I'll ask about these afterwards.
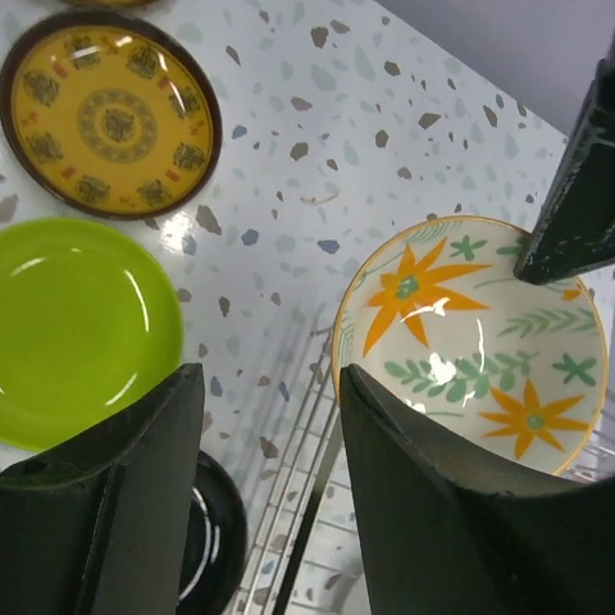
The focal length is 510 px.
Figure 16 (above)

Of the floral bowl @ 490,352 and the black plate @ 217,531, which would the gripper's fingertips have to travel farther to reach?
The black plate
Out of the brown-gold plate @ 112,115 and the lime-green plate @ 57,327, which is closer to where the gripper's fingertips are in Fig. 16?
The lime-green plate
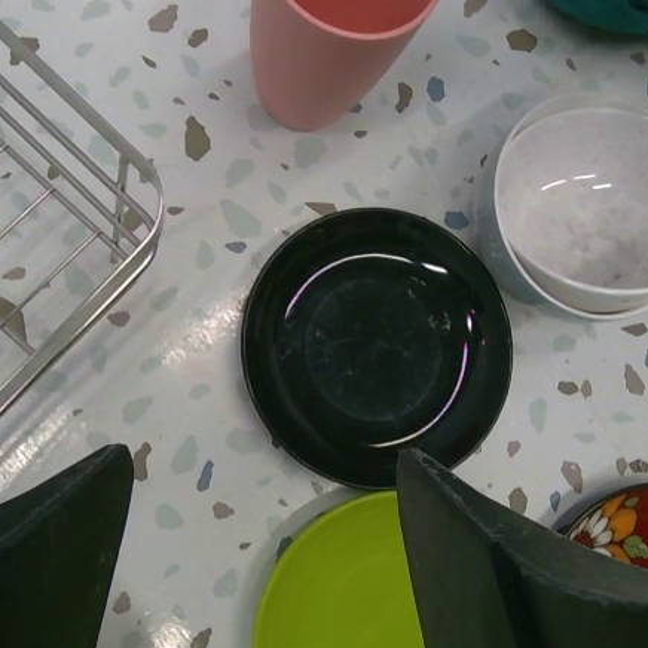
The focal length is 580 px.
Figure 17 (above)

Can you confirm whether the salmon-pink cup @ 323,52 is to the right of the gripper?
Yes
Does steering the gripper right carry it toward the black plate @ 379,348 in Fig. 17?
Yes
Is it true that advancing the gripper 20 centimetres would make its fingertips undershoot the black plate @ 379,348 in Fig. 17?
No
